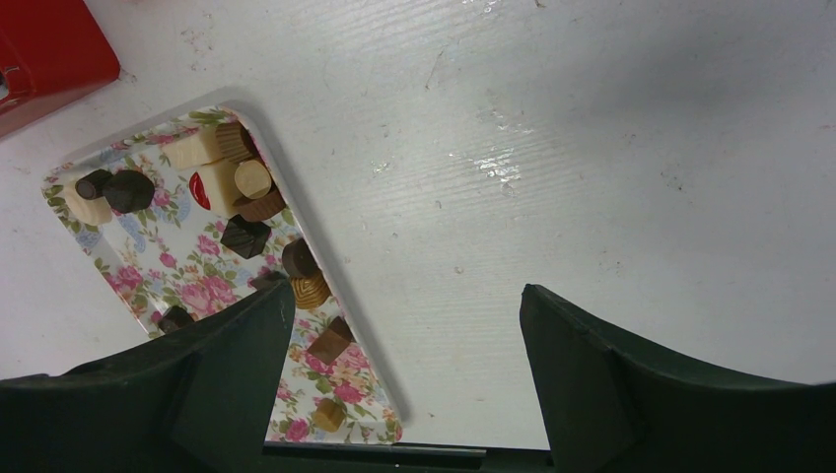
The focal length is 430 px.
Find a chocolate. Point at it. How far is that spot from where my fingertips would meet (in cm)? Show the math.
Where the fingertips would meet: at (406, 288), depth ≈ 14.9 cm
Chocolate: at (244, 236), depth ≈ 28.7 cm
Forward = object depth - fingertip depth = 28.7 - 14.9 = 13.8 cm
Right of the fingertips ≈ -11.1 cm
Down from the fingertips ≈ -1.8 cm
Total distance = sqrt(forward^2 + right^2 + down^2) = sqrt(13.8^2 + (-11.1)^2 + (-1.8)^2) = 17.8 cm
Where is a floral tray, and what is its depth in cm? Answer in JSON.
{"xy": [158, 255], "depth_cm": 34.5}
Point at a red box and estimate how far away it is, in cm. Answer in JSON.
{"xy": [59, 63], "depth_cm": 23.6}
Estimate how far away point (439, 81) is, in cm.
22.1
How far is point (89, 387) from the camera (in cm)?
5.6
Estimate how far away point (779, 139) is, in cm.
19.1
